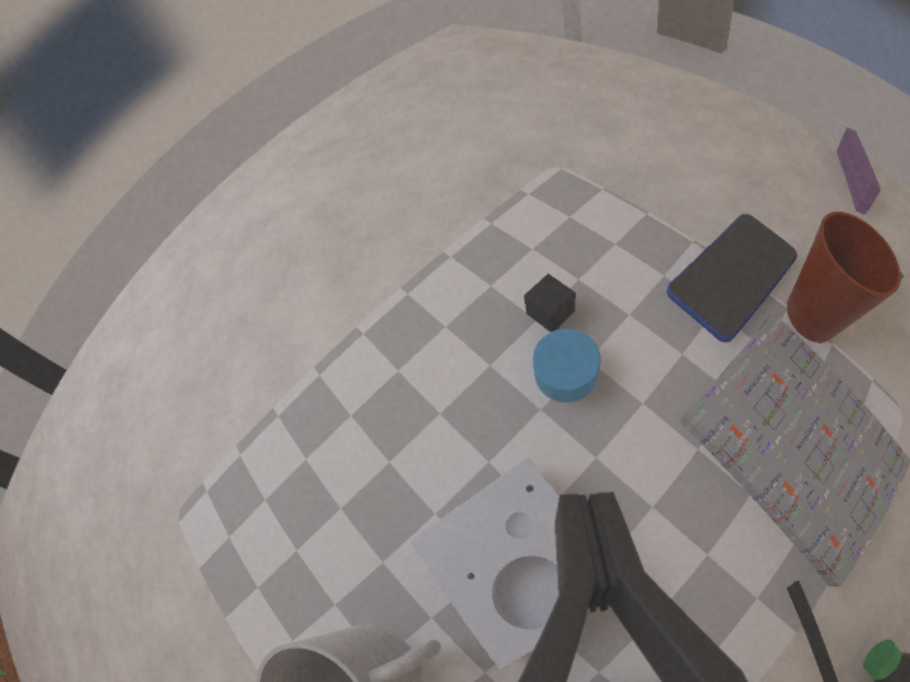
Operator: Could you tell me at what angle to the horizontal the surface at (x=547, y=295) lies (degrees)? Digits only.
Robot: 0
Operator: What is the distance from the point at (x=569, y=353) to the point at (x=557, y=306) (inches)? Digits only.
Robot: 1.6
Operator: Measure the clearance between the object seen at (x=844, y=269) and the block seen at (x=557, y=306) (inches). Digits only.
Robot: 7.7
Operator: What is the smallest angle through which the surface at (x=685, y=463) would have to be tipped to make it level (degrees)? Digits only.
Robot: 0
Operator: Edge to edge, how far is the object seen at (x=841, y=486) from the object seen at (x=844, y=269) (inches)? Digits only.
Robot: 0.6
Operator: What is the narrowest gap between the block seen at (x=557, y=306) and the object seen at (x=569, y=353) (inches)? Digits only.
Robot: 0.4
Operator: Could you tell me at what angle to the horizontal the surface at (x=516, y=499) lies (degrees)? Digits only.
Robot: 0
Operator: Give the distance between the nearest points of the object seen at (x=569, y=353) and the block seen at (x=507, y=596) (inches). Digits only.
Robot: 2.1
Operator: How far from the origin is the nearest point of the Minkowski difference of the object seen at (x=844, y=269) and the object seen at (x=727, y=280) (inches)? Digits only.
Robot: 0.6
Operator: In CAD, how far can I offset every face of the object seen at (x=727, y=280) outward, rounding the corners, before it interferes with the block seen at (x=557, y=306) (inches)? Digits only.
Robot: 3.3
